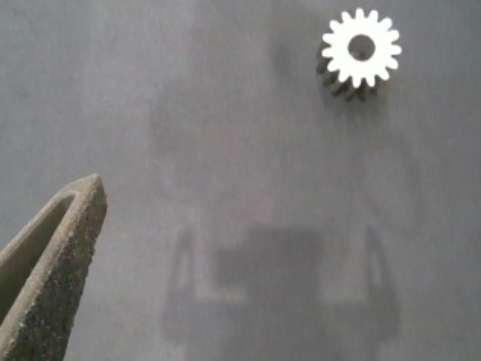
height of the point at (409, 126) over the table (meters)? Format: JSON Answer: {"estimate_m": 0.000}
